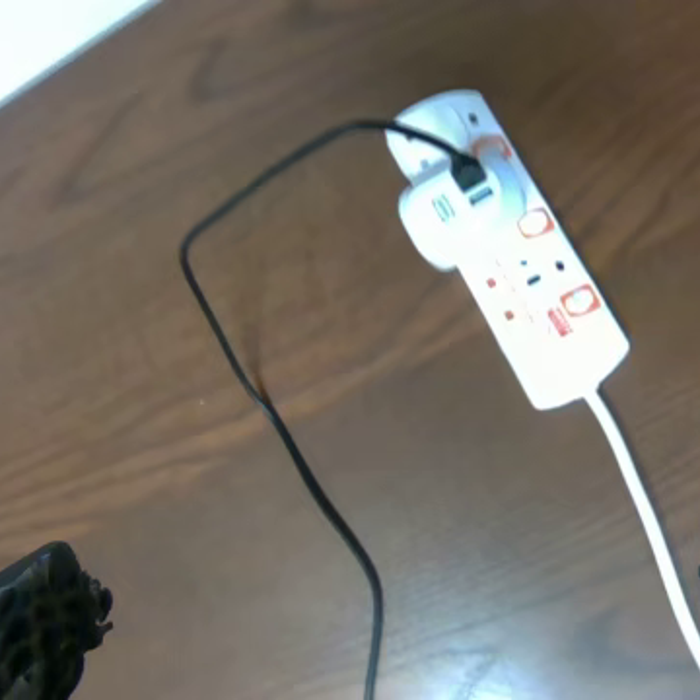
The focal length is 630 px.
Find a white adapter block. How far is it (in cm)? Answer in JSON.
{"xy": [562, 339], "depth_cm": 36.3}
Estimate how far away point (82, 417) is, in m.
0.46
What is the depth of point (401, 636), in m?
0.39
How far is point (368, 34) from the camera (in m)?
0.44
